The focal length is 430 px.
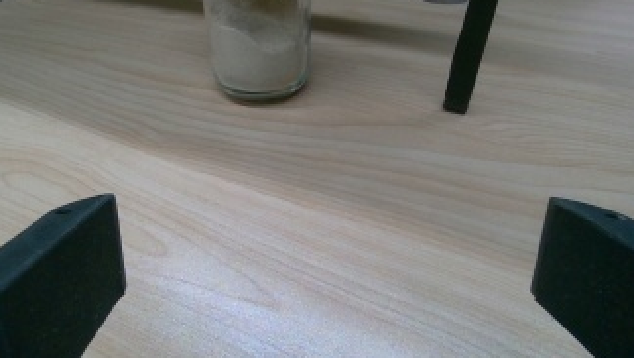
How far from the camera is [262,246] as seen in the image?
0.556 ft

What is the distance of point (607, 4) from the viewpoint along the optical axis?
414 millimetres

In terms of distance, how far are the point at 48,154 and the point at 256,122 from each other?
0.109m

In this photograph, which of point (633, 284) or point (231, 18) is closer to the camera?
point (633, 284)

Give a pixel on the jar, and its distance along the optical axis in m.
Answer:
[256,34], 0.224 m

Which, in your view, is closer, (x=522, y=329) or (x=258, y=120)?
(x=522, y=329)

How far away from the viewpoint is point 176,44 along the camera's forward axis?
31.8 centimetres

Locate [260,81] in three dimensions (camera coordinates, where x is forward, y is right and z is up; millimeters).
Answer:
(240, -32, 55)

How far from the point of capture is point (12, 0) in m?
0.390

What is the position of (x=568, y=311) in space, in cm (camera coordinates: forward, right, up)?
(8.2, 4.6, -2.5)

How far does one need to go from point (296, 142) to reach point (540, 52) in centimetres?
21.7

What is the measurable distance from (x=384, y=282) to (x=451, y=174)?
0.076 meters

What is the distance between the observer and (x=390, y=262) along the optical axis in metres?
0.166

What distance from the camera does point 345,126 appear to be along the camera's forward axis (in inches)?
9.40

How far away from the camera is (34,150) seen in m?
0.211

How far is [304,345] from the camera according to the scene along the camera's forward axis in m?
0.138

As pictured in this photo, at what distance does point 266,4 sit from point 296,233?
4.69 inches

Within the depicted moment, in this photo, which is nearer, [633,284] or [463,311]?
[633,284]
